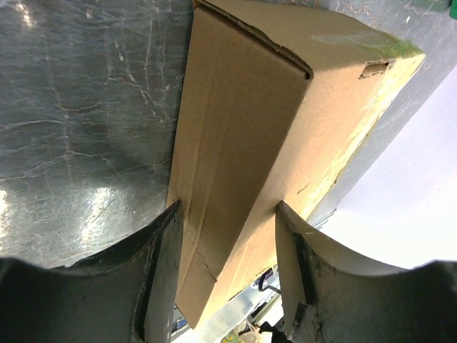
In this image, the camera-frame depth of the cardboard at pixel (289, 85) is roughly 7 centimeters.
